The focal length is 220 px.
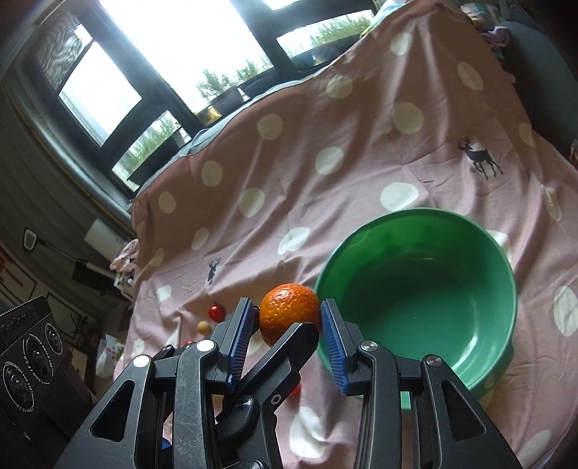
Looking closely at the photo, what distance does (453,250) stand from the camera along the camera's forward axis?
0.211 meters

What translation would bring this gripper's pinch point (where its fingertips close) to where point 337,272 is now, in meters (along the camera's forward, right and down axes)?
(0.119, 0.055, -0.008)

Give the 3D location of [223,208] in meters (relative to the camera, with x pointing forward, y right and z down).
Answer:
(0.555, -0.169, -0.102)

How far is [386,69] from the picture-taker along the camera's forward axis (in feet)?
1.106

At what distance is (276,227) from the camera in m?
0.440

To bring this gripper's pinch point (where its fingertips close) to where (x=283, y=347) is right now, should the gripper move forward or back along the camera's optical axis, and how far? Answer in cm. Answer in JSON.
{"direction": "back", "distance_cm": 4.5}

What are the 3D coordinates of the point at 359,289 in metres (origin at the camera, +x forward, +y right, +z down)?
(0.265, 0.089, 0.053)

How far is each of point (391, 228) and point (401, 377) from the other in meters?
0.209

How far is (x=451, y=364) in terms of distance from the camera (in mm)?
163

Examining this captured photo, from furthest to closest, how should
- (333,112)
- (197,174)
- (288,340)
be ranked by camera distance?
(197,174) > (333,112) > (288,340)

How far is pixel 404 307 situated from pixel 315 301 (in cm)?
17.7

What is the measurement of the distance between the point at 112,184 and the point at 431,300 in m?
1.635

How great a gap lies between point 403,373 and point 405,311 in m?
0.196

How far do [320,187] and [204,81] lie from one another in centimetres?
104.3

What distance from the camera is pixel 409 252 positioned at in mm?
255

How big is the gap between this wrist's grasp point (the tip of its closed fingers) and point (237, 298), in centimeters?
25.9

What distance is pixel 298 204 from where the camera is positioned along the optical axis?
443 mm

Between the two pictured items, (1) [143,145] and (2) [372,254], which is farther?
(1) [143,145]

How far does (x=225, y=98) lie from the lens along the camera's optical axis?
3.300 feet

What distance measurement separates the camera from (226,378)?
0.214ft

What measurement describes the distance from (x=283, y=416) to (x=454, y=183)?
0.436 metres

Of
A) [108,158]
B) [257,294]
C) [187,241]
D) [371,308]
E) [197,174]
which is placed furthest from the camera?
[108,158]

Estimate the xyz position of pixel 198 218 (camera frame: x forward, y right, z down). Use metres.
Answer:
(0.597, -0.255, -0.082)

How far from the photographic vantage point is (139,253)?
2.112 ft

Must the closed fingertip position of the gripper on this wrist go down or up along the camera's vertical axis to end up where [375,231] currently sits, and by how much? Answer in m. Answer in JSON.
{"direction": "up", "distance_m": 0.055}

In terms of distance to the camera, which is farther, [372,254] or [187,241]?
[187,241]

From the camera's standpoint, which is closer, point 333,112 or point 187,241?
point 333,112
